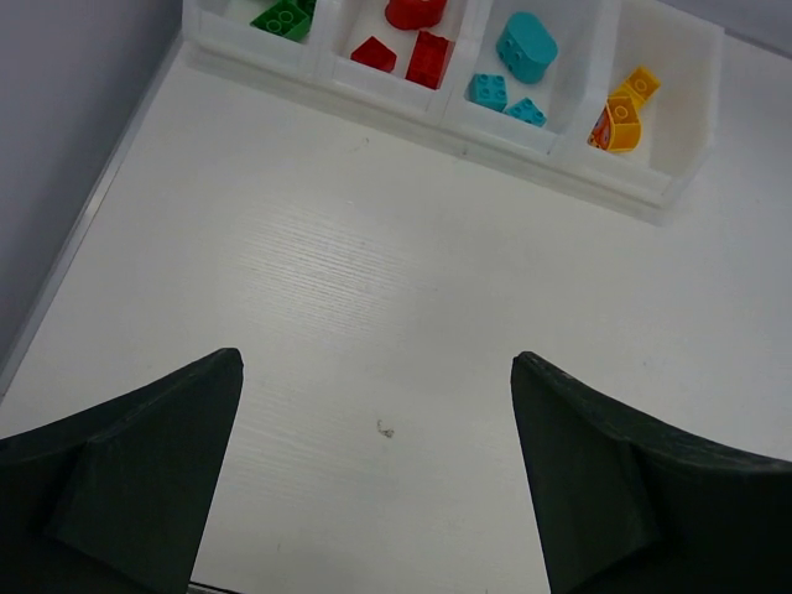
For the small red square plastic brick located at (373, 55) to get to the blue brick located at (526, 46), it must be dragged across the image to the right.
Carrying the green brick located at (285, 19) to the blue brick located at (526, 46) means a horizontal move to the right in the frame.
